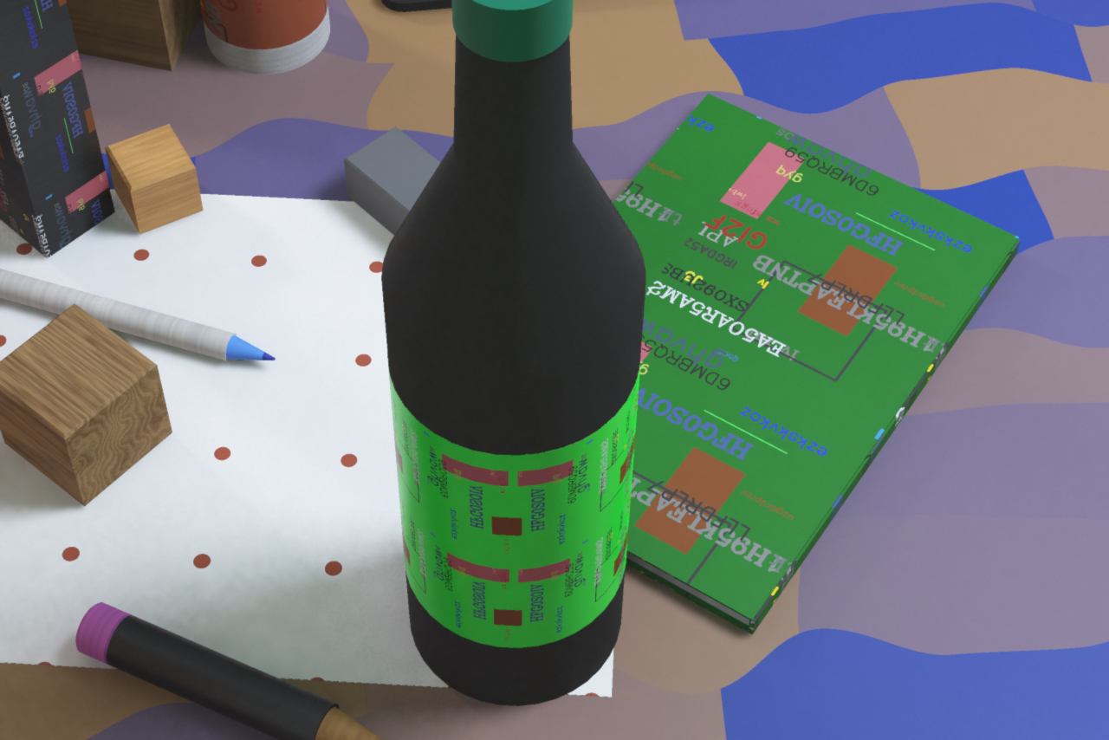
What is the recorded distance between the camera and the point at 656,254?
32.80 inches

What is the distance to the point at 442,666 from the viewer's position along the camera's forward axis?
28.18 inches

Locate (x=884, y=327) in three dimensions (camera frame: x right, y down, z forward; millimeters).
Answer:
(129, -17, 812)

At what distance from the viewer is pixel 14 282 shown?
81.8 cm

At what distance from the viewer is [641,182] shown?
33.74 inches

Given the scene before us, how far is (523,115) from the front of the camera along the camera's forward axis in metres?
0.52

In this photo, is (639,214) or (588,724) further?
(639,214)

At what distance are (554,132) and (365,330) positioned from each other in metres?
0.30

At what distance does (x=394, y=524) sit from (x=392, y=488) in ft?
0.05

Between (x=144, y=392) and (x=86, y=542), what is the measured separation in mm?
59

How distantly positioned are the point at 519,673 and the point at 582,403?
0.481ft

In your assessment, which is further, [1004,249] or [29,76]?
[1004,249]

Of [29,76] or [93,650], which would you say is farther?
[29,76]

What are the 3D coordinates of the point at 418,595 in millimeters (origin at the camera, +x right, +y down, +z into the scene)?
(-45, 76, 694)

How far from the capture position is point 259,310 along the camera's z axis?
0.82 meters

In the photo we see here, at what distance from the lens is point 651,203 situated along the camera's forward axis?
85.0 cm

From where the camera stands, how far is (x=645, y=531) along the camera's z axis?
75.2 cm
